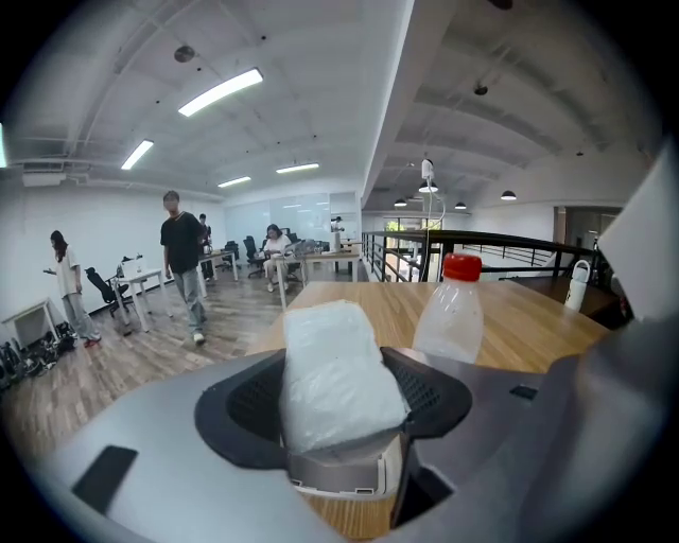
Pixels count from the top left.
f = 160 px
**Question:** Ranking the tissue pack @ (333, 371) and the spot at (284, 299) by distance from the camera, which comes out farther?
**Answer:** The spot at (284, 299)

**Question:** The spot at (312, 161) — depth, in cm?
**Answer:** 466cm

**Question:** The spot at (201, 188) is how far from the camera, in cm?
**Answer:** 374cm

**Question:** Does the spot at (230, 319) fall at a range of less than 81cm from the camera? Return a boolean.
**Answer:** False

